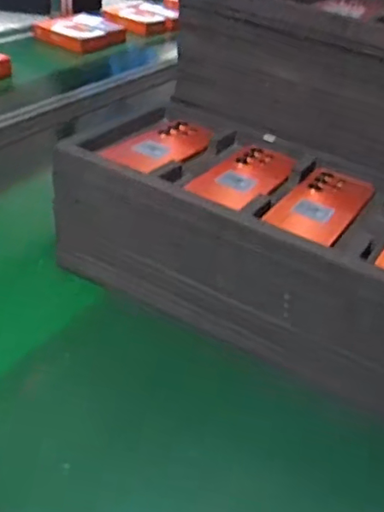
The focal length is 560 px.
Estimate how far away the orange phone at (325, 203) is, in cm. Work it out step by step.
Edge pixels: (262, 219), (373, 189)
True size across the view: about 12.8 cm
Size in the image = sqrt((373 - 262)^2 + (219 - 189)^2) = 115 px
Distance = focal length * true size / size in the image = 560 * 12.8 / 115 = 62.3 cm
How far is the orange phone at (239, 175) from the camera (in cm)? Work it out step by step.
Edge pixels: (185, 189), (294, 162)
True size across the view: about 13.2 cm
Size in the image = sqrt((294 - 185)^2 + (189 - 162)^2) = 112 px
Distance = focal length * true size / size in the image = 560 * 13.2 / 112 = 66.0 cm
